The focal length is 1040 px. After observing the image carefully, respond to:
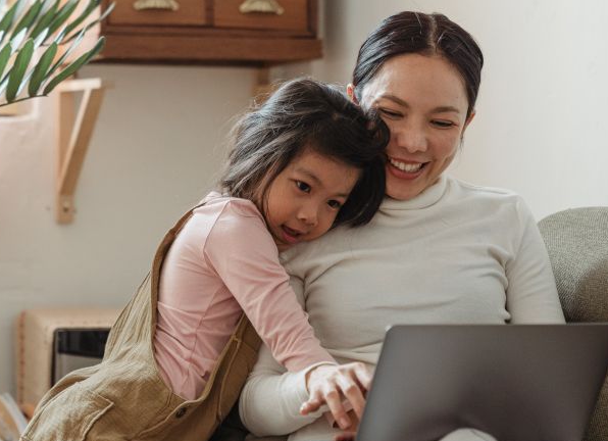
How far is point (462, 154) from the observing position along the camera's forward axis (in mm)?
2220

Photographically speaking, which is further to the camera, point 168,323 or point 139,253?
point 139,253

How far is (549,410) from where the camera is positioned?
1.12 metres

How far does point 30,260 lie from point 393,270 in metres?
1.62

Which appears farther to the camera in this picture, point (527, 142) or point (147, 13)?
point (147, 13)

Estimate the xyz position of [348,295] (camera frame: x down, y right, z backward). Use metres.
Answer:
(0.10, 0.06, -1.33)

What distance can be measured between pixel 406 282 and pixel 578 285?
0.25 metres

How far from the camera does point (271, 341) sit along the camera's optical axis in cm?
123

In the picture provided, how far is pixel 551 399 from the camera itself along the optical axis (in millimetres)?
1117

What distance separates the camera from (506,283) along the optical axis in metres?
1.40

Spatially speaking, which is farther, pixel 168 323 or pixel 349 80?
pixel 349 80

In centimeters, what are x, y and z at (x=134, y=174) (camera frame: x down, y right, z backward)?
(-13, -46, -284)

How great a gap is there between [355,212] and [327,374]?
32 cm

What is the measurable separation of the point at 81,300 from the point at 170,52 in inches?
29.2

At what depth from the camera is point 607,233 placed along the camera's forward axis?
1398 mm

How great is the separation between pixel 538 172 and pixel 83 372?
962 millimetres

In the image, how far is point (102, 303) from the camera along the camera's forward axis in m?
2.82

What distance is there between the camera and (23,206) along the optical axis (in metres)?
2.73

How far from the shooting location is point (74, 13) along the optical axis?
2.56m

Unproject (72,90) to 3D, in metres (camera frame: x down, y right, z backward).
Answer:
(-0.33, -0.58, -2.63)

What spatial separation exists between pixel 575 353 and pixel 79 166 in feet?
5.92

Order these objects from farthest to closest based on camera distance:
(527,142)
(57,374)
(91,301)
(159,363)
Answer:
(91,301) > (57,374) > (527,142) > (159,363)

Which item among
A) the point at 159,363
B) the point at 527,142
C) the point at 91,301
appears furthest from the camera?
the point at 91,301
